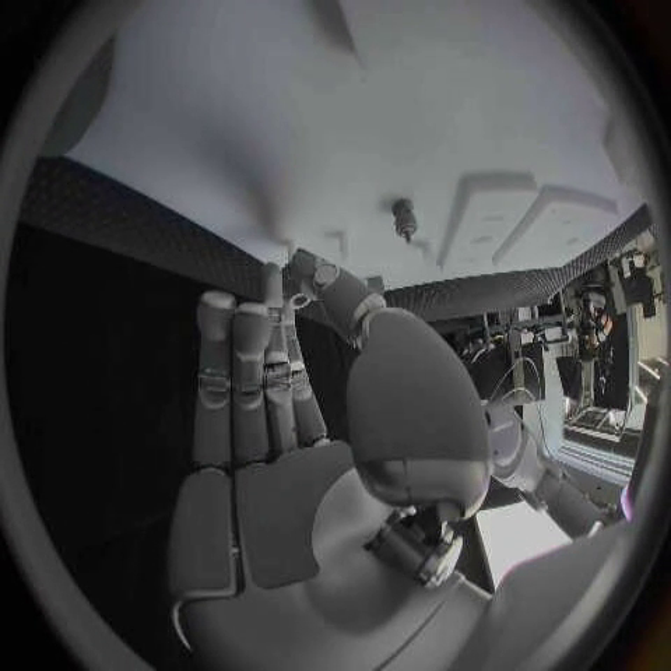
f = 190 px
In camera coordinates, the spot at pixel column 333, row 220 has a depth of 11.9 cm.
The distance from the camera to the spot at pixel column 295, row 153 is 7.1 cm.
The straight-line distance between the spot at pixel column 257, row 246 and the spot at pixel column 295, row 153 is 8.1 cm.
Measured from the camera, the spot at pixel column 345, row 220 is 12.0 cm away.
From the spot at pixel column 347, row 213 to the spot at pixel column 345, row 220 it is 0.7 cm.
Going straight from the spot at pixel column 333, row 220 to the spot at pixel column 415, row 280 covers 15.7 cm.
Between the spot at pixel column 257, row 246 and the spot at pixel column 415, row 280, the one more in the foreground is the spot at pixel column 257, row 246.
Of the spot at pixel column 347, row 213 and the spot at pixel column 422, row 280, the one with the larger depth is the spot at pixel column 422, row 280.
